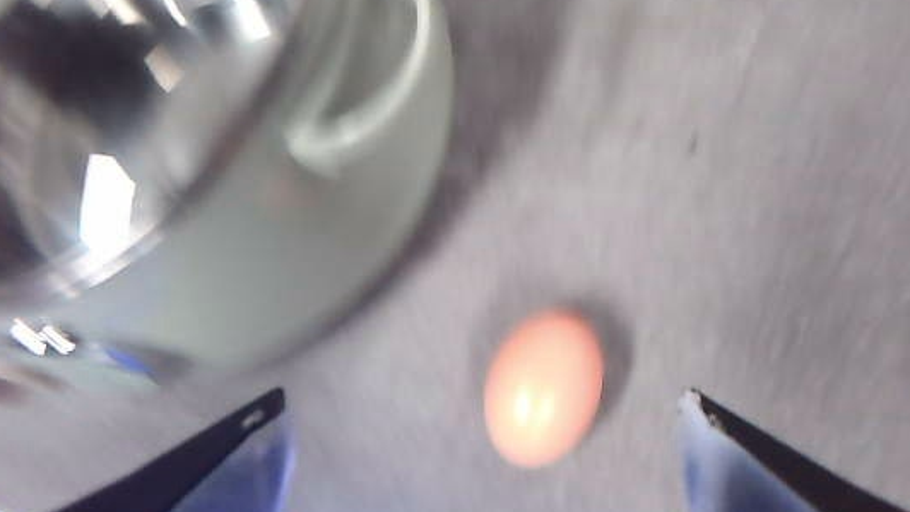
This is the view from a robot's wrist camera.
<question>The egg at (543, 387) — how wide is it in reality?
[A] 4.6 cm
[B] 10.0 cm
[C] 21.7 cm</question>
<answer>A</answer>
